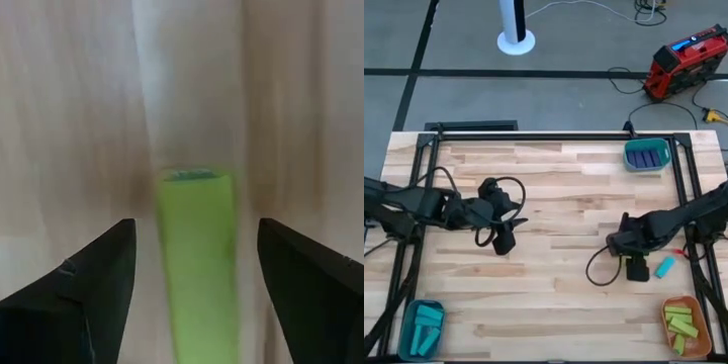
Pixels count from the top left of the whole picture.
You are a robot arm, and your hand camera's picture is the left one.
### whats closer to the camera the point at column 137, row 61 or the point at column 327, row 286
the point at column 327, row 286

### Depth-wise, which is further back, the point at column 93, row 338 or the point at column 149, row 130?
the point at column 149, row 130

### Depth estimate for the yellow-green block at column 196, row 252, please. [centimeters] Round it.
11 cm

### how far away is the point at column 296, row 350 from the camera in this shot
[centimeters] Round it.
8 cm

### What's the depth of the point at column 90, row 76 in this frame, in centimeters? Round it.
11 cm

